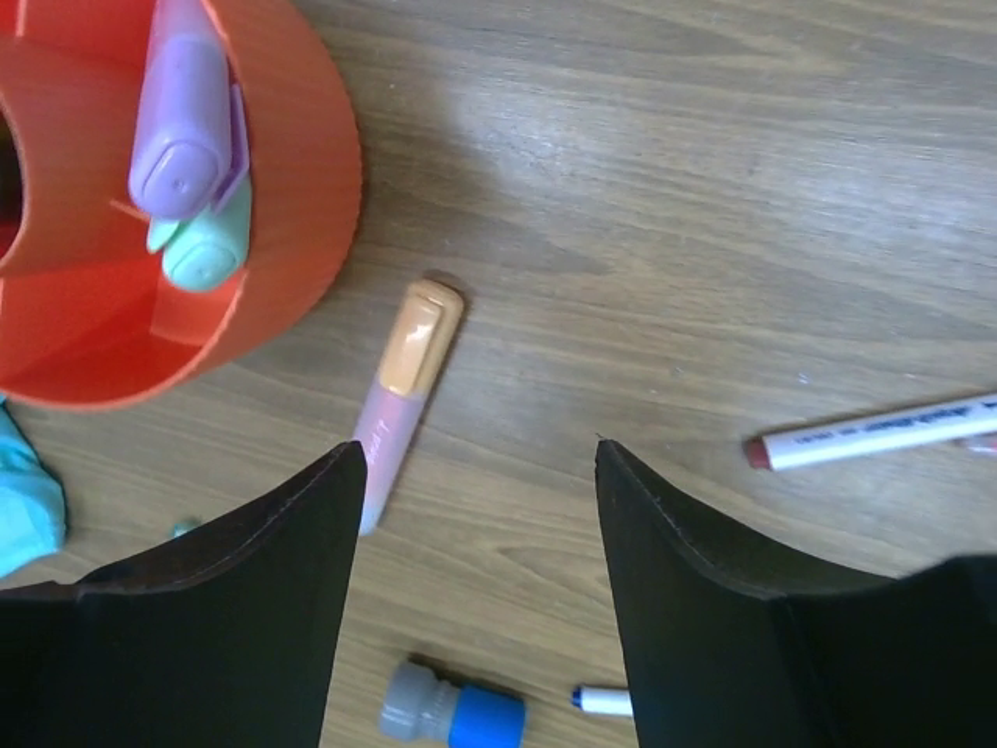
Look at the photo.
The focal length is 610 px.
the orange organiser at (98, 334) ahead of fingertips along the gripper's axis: 72 mm.
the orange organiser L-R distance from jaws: Left 138 mm.
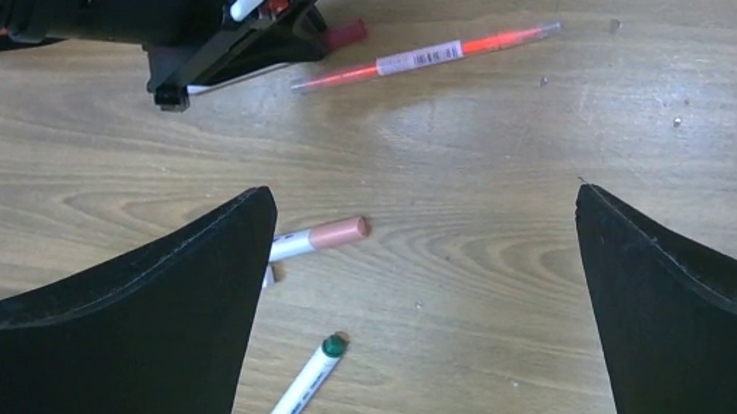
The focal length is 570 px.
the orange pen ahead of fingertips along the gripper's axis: 155 mm.
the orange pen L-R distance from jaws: Right 11 mm.
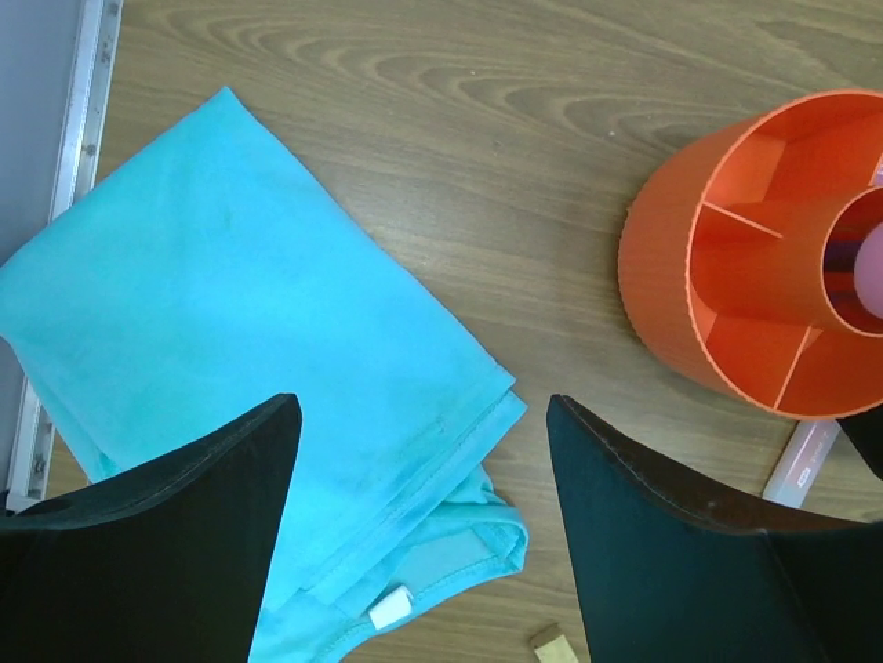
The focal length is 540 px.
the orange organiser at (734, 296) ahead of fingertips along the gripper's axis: 121 mm.
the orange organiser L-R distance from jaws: Right 162 mm.
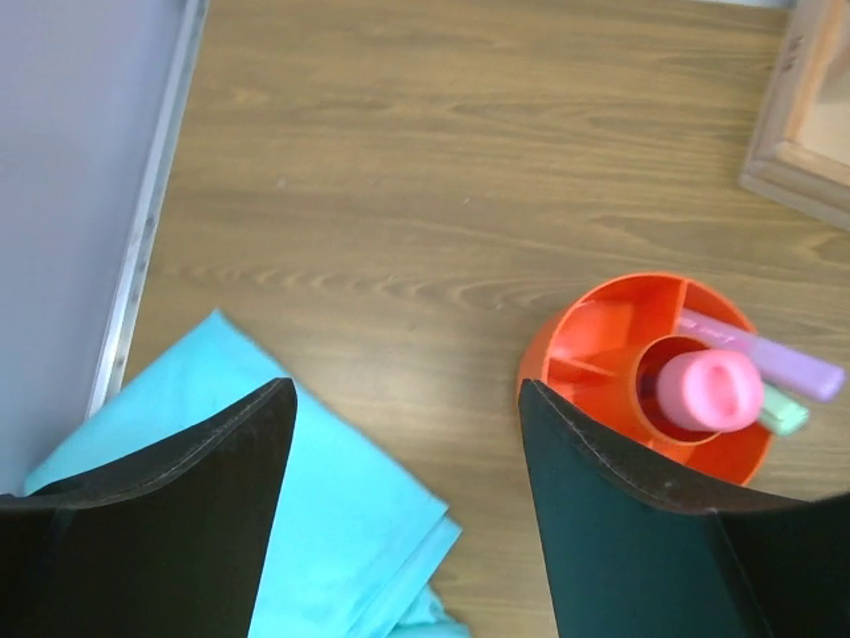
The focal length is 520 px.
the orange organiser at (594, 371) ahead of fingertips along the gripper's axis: 101 mm.
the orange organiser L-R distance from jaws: Right 108 mm.
